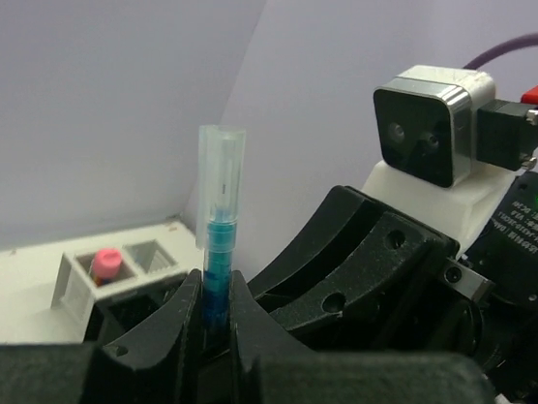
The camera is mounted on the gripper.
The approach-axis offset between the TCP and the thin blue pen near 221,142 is 1 centimeter.
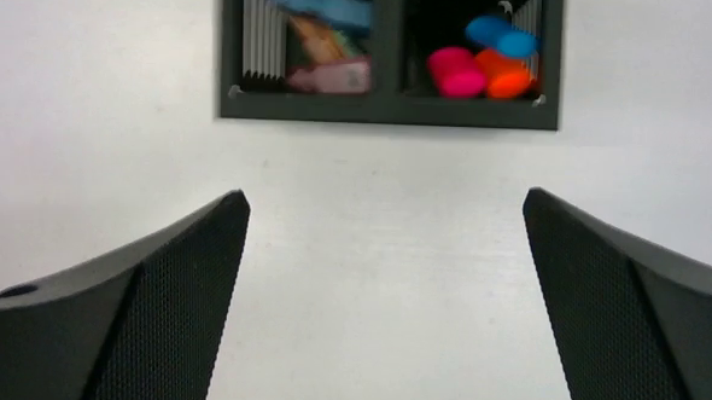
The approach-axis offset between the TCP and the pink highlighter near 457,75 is 12 centimeters.
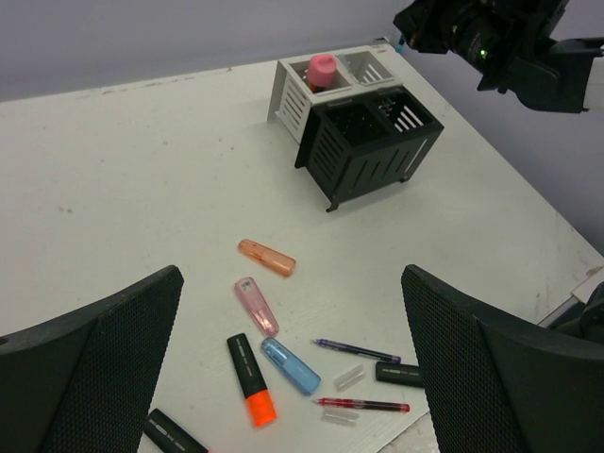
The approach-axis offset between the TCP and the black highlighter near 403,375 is 9 centimeters.
